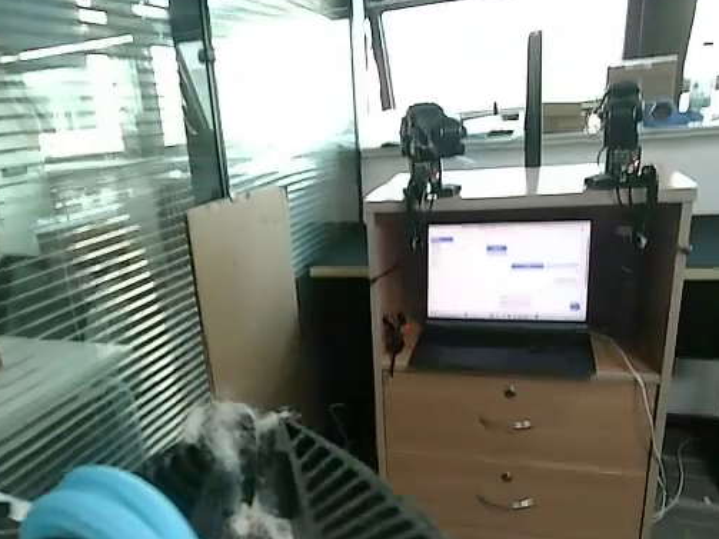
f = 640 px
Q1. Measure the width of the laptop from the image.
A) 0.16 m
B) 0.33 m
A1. B

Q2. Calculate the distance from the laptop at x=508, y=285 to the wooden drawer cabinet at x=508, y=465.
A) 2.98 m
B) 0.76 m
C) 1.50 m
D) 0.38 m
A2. D

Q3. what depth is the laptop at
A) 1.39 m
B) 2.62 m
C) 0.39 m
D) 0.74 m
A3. A

